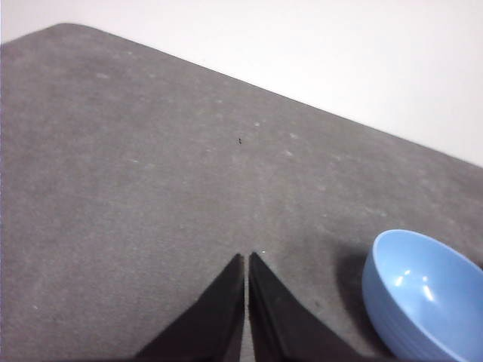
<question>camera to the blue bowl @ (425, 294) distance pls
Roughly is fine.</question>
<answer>Roughly 0.32 metres</answer>
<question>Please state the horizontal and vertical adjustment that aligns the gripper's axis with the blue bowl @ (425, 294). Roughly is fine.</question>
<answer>Right by 0.16 metres, down by 0.14 metres</answer>
